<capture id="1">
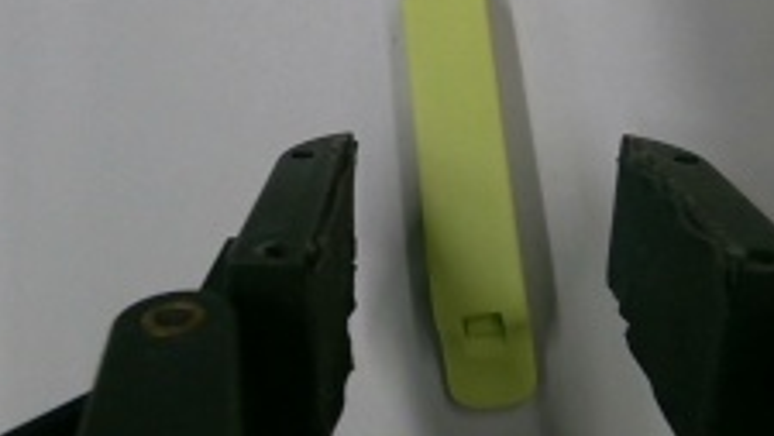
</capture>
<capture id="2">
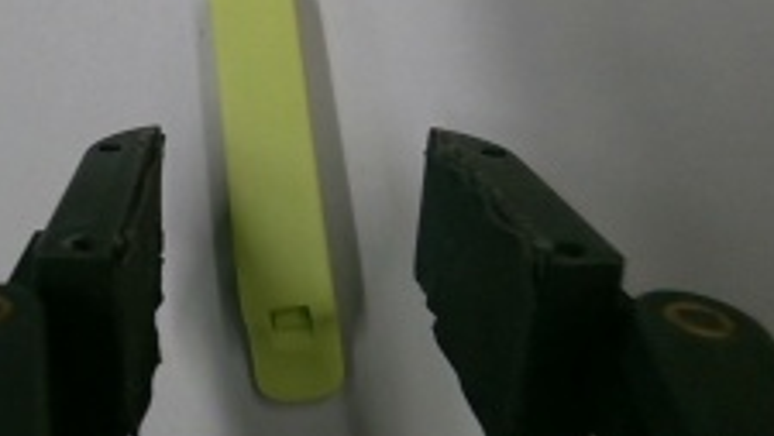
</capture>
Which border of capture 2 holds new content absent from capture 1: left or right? Right.
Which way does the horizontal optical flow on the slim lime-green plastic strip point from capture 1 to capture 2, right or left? Left.
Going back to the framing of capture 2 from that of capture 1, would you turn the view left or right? Right.
